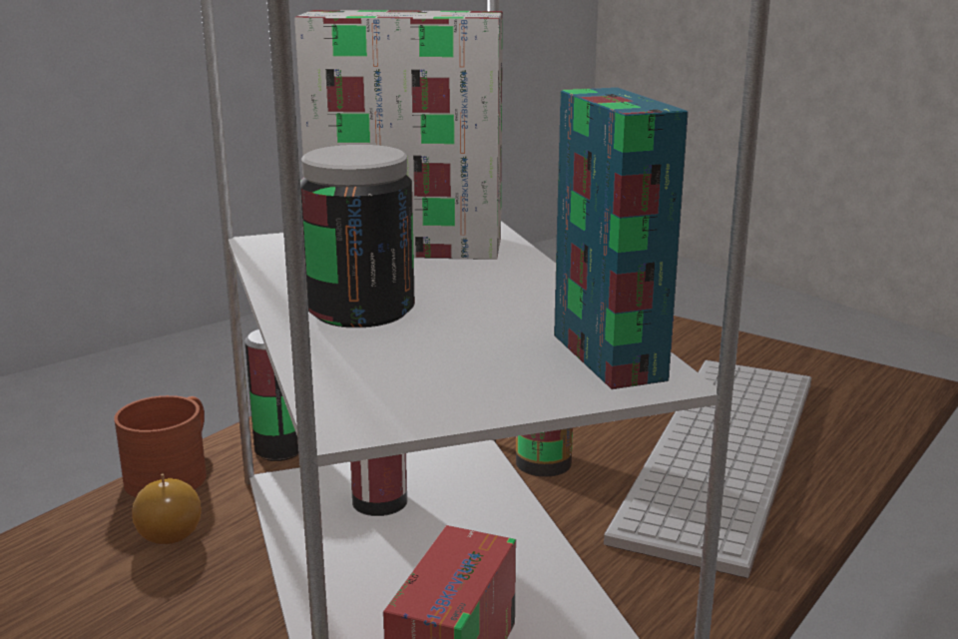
**Question:** Does the camera see the keyboard seen at (683, 471) from a shorter distance than the box seen at (619, 232)? Reply YES or NO.
**Answer:** NO

**Question:** Is the jar seen at (358, 235) nearer to the point the photo was taken from than pixel (86, 81)? Reply YES or NO.
**Answer:** YES

**Question:** Given pixel (275, 457) and pixel (188, 230), return the one farther from the camera.
**Answer:** pixel (188, 230)

**Question:** Compared with pixel (460, 510), is pixel (591, 404) closer to the camera? Reply YES or NO.
**Answer:** YES

**Question:** distance from camera to pixel (482, 205)? (Unit: inches) No need to be exact. Just the number.
**Answer:** 35

**Question:** Work out how far pixel (508, 80) is from the camera's viewpoint. (Unit: inches) No need to be exact. Just the number.
**Answer:** 171

**Question:** What is the Euclidean distance between the keyboard seen at (683, 471) and the box seen at (619, 232)? (Unit: inches) No need to be exact. Just the number.
**Answer:** 19

**Question:** Estimate how far the jar seen at (358, 235) lies from pixel (275, 457) in the physical scene. (Unit: inches) No need to be exact. Just the number.
**Answer:** 17

